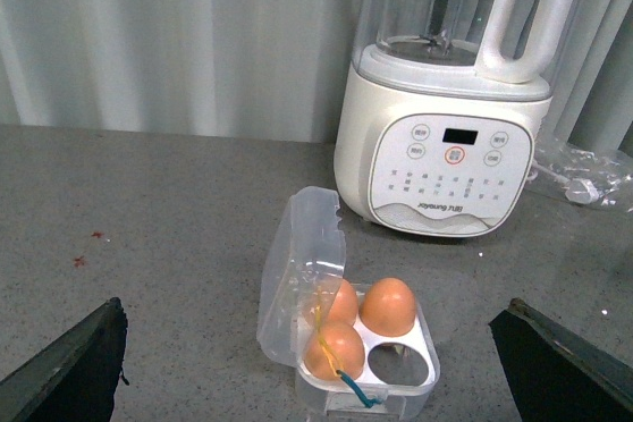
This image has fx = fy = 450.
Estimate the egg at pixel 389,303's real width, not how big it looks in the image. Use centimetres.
4.1 centimetres
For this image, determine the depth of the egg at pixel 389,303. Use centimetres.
34.1 centimetres
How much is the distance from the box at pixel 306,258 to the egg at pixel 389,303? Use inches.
5.1 inches
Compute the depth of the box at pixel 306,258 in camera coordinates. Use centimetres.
24.0 centimetres
